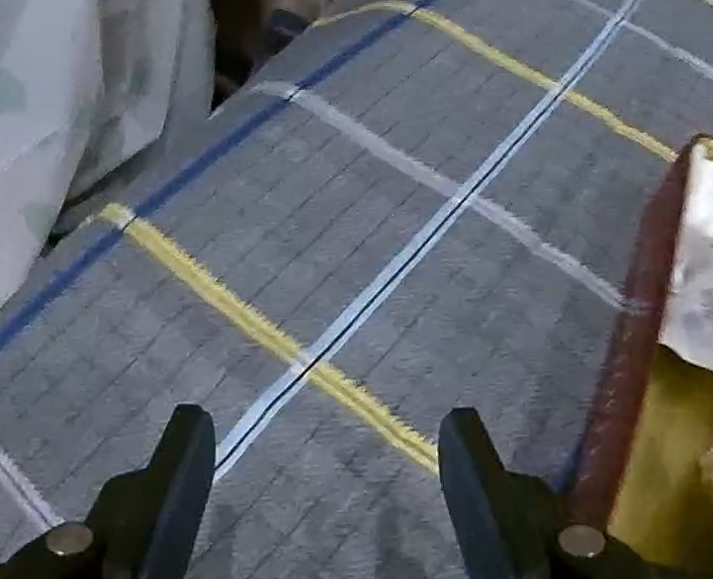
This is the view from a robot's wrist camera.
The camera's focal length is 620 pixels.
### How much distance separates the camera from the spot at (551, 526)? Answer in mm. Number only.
84

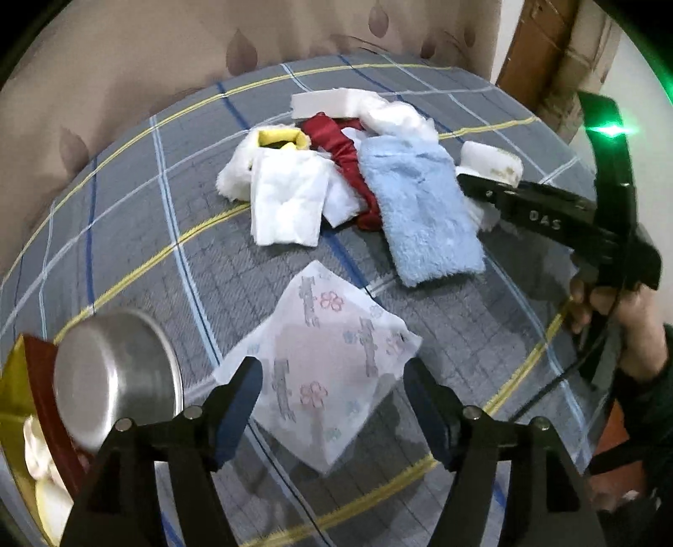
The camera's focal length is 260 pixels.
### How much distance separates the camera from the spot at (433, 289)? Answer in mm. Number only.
165

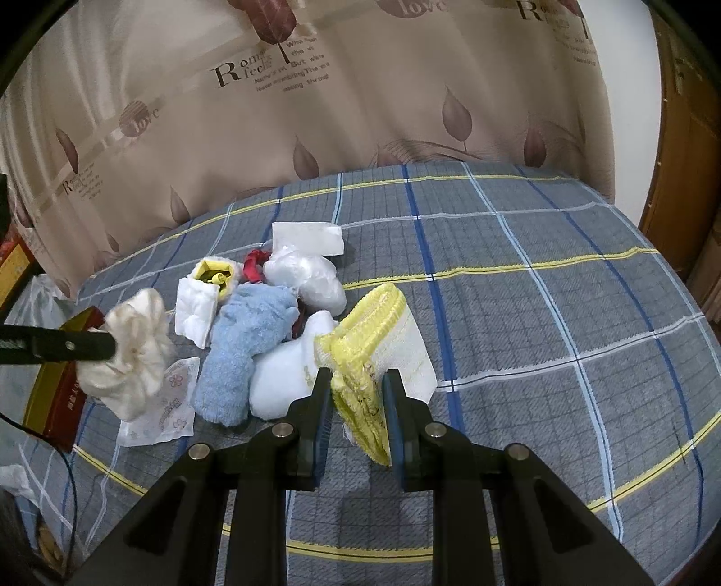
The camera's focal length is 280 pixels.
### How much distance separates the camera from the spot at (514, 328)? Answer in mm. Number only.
193

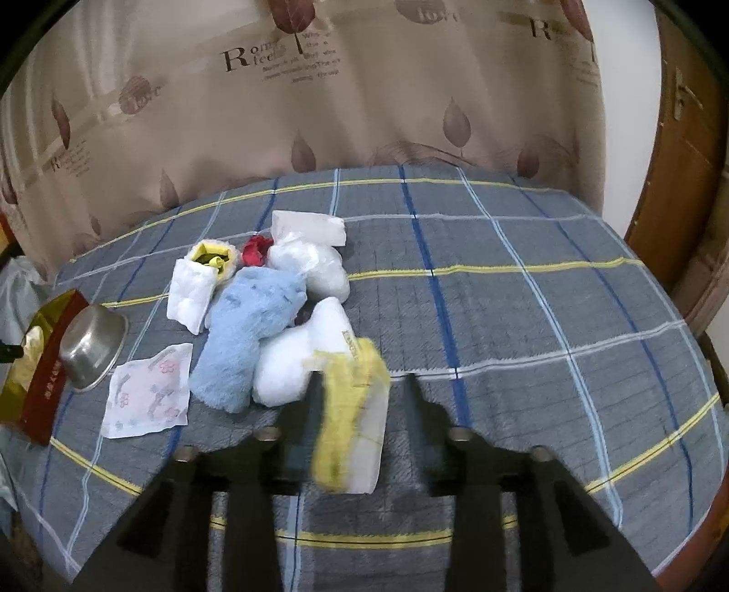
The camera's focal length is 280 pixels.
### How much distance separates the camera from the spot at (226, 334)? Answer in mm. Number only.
167

